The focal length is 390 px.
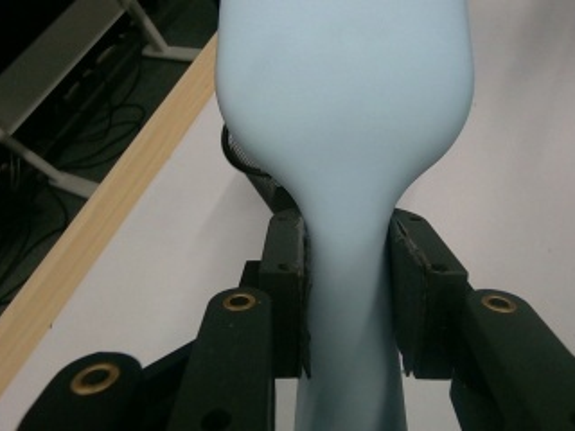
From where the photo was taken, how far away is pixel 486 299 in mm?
70

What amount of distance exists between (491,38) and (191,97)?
35.9 centimetres

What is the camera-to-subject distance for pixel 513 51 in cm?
35.8

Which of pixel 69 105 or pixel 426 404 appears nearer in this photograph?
pixel 426 404

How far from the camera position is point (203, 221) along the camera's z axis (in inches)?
14.85

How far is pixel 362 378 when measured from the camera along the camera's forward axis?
9.1 centimetres

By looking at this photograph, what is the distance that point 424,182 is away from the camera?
321mm

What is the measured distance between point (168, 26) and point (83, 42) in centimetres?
53.2

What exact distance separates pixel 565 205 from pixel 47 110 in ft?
7.089

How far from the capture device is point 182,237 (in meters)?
0.376

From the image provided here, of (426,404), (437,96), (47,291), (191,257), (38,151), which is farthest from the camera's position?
(38,151)

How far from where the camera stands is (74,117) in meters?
1.851

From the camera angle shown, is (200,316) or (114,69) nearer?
(200,316)

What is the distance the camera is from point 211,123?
0.447m

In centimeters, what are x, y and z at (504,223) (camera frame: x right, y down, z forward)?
(16.3, 0.6, 28.2)

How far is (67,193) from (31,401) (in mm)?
1427

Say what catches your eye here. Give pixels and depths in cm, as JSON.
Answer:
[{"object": "narrow blue handle", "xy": [347, 290], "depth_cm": 9.4}]

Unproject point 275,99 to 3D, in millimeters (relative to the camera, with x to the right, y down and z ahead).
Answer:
(-3, -26, 89)
